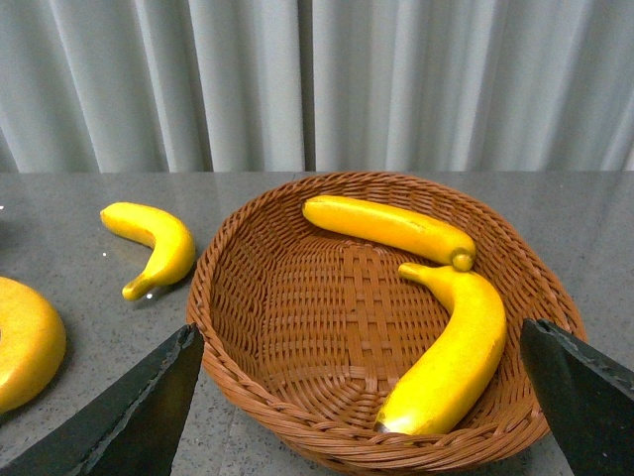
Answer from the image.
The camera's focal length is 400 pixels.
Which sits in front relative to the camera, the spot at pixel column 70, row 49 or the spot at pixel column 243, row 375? the spot at pixel column 243, row 375
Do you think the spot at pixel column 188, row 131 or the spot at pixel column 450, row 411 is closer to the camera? the spot at pixel column 450, row 411
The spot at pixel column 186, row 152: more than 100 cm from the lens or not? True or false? false
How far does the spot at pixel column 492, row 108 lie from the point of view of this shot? 63.7 cm
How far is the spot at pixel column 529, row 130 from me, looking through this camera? 64.4 cm
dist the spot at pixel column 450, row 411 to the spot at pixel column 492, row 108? 56.6 cm
